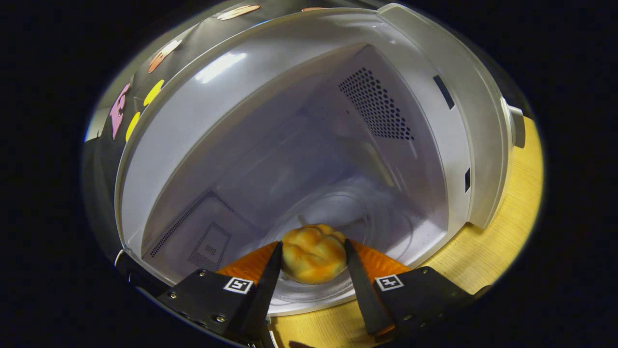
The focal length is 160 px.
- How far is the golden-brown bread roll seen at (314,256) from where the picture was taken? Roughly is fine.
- ~0.11 meters
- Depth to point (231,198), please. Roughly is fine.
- ~0.27 meters
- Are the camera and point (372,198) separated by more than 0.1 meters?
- yes
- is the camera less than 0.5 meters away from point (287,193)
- yes
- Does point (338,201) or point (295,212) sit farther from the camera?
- point (295,212)
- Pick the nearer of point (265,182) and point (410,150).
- point (410,150)
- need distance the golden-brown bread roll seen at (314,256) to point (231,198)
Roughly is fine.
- ~0.23 meters
